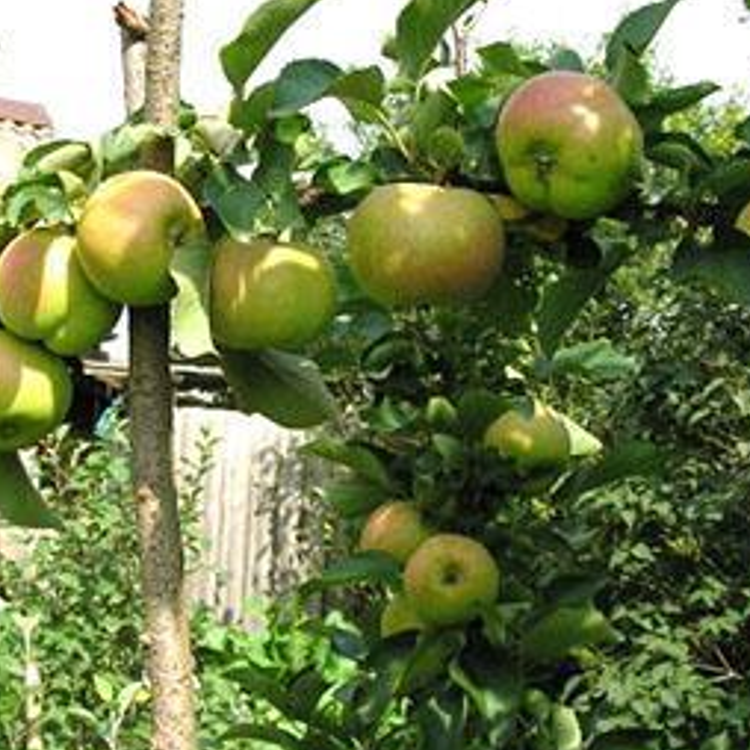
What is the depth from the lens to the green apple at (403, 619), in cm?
156.5
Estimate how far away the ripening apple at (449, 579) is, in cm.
150.6
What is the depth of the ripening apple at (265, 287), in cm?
107.2
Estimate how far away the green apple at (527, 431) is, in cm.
160.5
